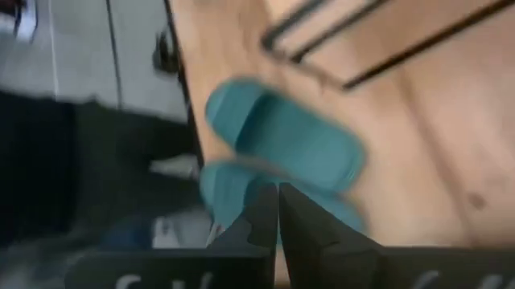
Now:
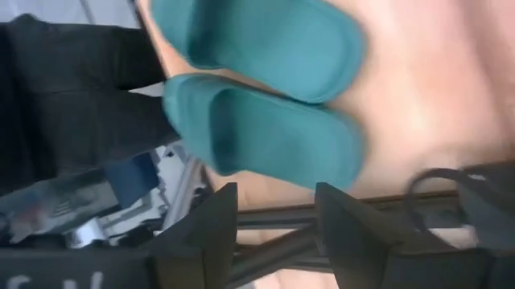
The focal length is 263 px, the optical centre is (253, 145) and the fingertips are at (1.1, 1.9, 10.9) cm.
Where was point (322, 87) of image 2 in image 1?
[333, 179]
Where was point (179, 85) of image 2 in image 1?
[220, 165]
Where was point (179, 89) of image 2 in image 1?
[218, 169]
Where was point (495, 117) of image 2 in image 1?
[458, 218]
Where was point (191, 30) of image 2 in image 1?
[242, 130]
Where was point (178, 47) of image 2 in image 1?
[227, 139]
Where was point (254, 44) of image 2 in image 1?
[283, 144]
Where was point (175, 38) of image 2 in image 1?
[226, 133]
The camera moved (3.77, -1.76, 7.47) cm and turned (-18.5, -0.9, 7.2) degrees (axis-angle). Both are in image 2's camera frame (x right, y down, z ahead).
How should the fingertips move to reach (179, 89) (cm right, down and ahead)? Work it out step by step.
Match in image 1: (218, 169)
Lens distortion: small
With the camera's turn undone = (218, 169) rotated by (18.5, 0.9, -7.2) degrees = (219, 87)
Disparity in x = 219 - 179 = 40 px
Pixels from centre = 219 - 253 = -34 px
Depth = (focal length * move right - pixels from centre * move ahead) / disparity = (263 * 3.77 - (-34) * 7.47) / 40 = (991.51 - (-253.98)) / 40 = 1245.49 / 40 = 31.1 cm
Right of the camera = (x - centre x) * depth / focal length = (179 - 253) * 31.1 / 263 = -8.8 cm
Down from the camera = (y - centre y) * depth / focal length = (89 - 145) * 31.1 / 263 = -6.6 cm
From the fingertips = (right, down, depth) - fingertips = (-8.8, -6.6, 31.1) - (1.1, 1.9, 10.9) = (-9.9, -8.5, 20.2) cm
Is that point where the fingertips would close? no
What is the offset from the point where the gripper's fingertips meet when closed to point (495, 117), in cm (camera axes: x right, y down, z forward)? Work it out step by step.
Match in image 1: (458, 218)
Lens distortion: small
With the camera's turn undone = (458, 218) rotated by (18.5, 0.9, -7.2) degrees = (463, 106)
Disparity in x = 463 - 495 = -32 px
Pixels from centre = 463 - 253 = 210 px
Depth = (focal length * move right - pixels from centre * move ahead) / disparity = (263 * 3.77 - 210 * 7.47) / (-32) = (991.51 - 1568.7) / (-32) = -577.19 / (-32) = 18.0 cm
Right of the camera: about 16.8 cm
Down from the camera: about -1.9 cm
From the fingertips = (right, down, depth) - fingertips = (16.8, -1.9, 18.0) - (1.1, 1.9, 10.9) = (15.7, -3.8, 7.1) cm
Is that point where the fingertips would close? no
